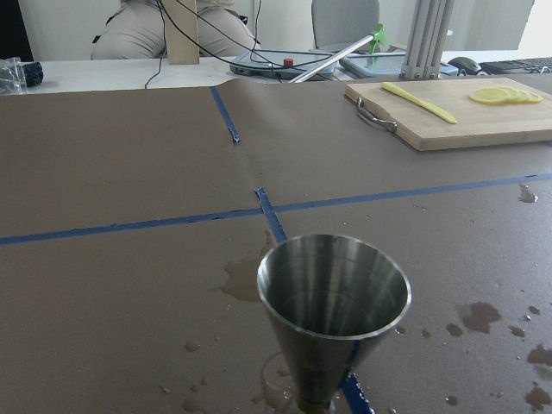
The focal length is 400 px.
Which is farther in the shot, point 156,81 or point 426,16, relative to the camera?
point 156,81

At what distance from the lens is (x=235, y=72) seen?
1.158 m

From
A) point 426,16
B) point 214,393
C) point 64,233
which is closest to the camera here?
point 214,393

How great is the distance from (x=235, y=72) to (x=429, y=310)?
40.18 inches

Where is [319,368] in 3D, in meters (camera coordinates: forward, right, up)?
(0.125, 0.013, -0.050)

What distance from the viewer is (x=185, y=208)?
1.210ft

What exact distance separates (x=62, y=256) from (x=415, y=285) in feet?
0.873

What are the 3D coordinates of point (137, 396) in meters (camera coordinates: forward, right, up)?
(0.214, -0.074, -0.100)

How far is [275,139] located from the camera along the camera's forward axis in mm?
507

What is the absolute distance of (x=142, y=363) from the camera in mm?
230

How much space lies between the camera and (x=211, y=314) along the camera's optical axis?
0.862 ft

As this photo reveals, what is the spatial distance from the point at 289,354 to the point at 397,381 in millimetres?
126

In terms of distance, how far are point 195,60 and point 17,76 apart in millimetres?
498

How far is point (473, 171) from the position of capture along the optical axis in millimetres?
450

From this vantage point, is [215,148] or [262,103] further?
[262,103]

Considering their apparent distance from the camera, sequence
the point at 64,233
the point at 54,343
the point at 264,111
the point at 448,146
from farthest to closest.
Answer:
the point at 264,111 → the point at 448,146 → the point at 64,233 → the point at 54,343

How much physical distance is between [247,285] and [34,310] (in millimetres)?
140

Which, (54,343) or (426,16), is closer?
(54,343)

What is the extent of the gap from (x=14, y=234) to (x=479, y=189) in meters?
0.437

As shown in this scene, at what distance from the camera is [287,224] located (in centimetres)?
35.2

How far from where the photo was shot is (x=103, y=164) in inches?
17.15

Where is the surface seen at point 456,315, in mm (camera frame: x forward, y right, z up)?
(269, 121, -71)

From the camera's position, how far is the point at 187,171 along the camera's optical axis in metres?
0.429
